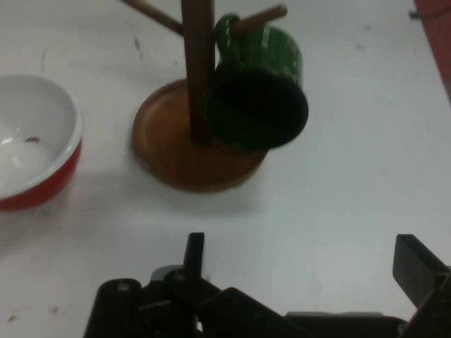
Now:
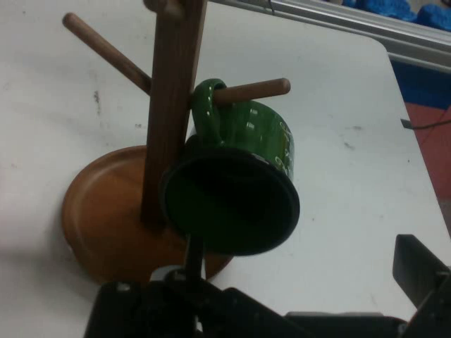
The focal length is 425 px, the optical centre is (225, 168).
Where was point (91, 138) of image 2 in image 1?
[140, 80]
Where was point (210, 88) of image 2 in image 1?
[227, 22]
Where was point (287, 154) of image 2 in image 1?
[295, 64]
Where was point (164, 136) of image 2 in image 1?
[199, 67]
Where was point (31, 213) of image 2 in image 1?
[110, 144]
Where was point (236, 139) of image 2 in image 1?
[253, 59]
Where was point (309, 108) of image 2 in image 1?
[322, 18]
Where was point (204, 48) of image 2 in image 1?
out of view
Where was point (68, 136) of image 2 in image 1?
[122, 81]
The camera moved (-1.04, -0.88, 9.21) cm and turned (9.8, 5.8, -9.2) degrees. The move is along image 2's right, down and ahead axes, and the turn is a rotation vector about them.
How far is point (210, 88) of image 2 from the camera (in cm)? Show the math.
Same point in image 1: (227, 22)
Lens distortion: small
Corrected for the turn = (227, 22) rotated by (-9.8, -5.8, 9.2) degrees = (202, 98)
Parallax in y = 98 − 88 = 10 px
Pixels from centre = 98 − 168 = -70 px
Depth = (focal length × move down − pixels from centre × move ahead) / parallax = (425 × (-0.88) − (-70) × 9.21) / 10 = (-374 − (-644.7)) / 10 = 270.7 / 10 = 27.1 cm
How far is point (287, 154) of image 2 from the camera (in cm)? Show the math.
Same point in image 1: (295, 64)
Lens distortion: small
Corrected for the turn = (295, 64) rotated by (-9.8, -5.8, 9.2) degrees = (260, 148)
Parallax in x = 260 − 287 = -27 px
Pixels from centre = 260 − 225 = 35 px
Depth = (focal length × move right − pixels from centre × move ahead) / parallax = (425 × (-1.04) − 35 × 9.21) / (-27) = (-442 − 322.35) / (-27) = -764.35 / (-27) = 28.3 cm
